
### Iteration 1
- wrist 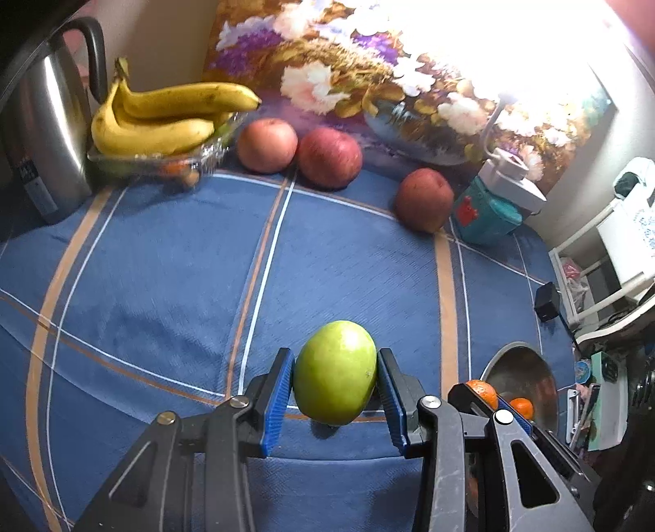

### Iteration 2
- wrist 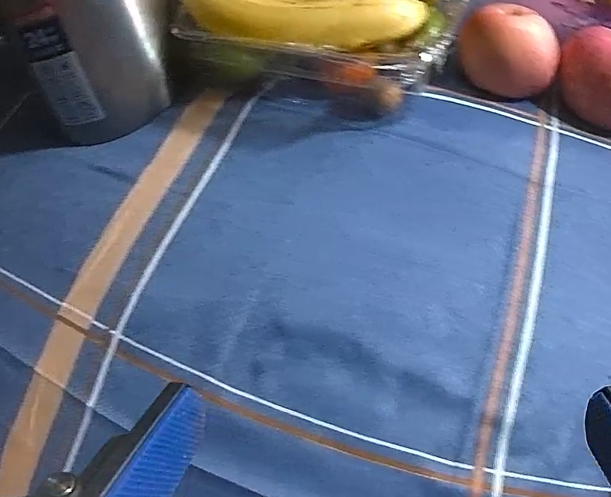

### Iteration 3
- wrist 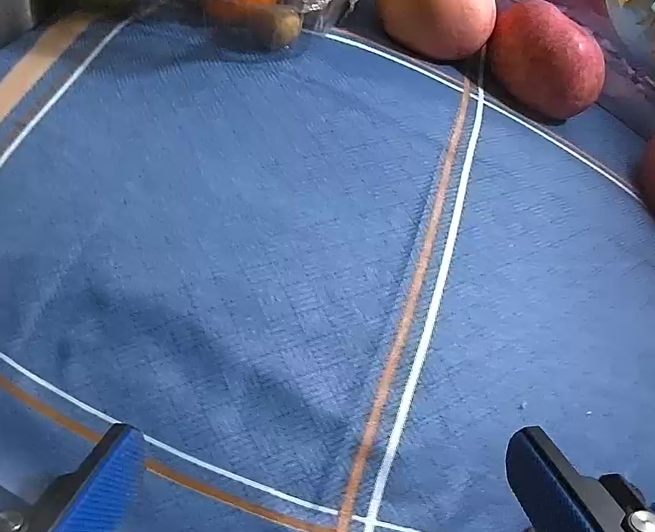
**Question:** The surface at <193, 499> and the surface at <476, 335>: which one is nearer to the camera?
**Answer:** Closer: the surface at <193, 499>

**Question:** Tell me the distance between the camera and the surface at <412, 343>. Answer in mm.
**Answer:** Close to 164 mm.

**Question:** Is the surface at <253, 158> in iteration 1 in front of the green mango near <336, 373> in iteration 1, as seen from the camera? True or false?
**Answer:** false

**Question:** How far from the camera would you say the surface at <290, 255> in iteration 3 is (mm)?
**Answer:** The depth is 167 mm.

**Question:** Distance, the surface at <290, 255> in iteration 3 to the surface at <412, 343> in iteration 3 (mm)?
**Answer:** That's roughly 57 mm.

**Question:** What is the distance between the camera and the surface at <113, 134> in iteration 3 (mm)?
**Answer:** 171 mm or so.

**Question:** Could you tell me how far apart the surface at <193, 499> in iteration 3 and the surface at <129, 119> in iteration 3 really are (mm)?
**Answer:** Just about 158 mm.

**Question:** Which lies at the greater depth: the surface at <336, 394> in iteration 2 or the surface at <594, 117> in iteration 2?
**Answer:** The surface at <594, 117> in iteration 2.

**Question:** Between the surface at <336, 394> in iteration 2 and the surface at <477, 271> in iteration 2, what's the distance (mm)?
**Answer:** 97 mm or so.

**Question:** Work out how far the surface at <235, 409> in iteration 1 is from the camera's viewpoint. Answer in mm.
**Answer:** It's 73 mm away.

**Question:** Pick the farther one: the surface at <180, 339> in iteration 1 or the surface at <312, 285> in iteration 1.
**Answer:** The surface at <312, 285> in iteration 1 is the more distant one.

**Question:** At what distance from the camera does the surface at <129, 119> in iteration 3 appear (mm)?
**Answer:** Roughly 176 mm from the viewpoint.

